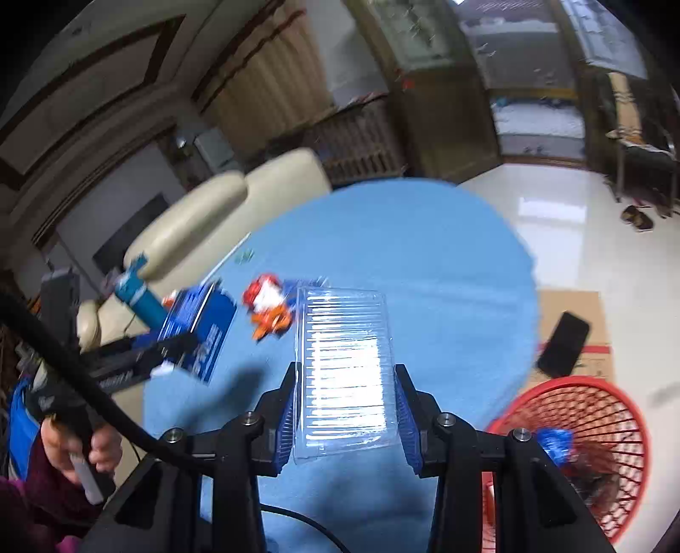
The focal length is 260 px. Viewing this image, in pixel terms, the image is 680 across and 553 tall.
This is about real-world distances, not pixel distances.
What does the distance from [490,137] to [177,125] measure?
15.965 ft

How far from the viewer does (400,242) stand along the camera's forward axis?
44.4 cm

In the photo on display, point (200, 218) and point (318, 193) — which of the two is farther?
point (318, 193)

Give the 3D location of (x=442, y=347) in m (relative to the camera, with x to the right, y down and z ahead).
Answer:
(0.105, 0.051, 0.264)

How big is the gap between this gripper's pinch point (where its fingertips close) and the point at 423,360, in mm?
159

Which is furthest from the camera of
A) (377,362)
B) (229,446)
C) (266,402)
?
(377,362)

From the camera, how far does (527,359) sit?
217 millimetres

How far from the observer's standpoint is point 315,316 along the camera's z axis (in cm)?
12.0

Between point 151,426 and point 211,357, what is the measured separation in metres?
0.325

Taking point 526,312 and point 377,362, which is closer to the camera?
point 377,362

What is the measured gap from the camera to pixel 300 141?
229.4 centimetres

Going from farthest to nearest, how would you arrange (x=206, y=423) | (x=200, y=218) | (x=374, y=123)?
(x=374, y=123), (x=200, y=218), (x=206, y=423)

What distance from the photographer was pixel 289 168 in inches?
38.55

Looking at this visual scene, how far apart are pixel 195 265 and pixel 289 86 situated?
117.90 inches

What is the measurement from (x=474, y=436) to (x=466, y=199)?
1.692 feet

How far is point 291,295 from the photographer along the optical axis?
0.427 m

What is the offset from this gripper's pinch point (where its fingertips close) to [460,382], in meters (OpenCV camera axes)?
(0.111, 0.043, 0.097)

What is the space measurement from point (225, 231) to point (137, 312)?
52.8cm

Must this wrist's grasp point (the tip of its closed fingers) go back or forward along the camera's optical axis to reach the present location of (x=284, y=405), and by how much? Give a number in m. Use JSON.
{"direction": "back", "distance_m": 0.041}

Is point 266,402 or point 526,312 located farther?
point 526,312

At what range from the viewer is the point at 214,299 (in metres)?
0.230

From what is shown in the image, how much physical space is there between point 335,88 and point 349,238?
281.2 cm

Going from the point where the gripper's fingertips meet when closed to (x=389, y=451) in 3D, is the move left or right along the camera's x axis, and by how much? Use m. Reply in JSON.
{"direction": "right", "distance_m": 0.039}

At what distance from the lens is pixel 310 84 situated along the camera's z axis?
2285 mm

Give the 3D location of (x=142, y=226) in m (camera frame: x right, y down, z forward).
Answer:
(-3.370, -1.223, 3.269)

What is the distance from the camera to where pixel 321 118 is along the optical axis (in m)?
1.965

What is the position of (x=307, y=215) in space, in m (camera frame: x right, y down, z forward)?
(-0.109, -0.250, 0.743)
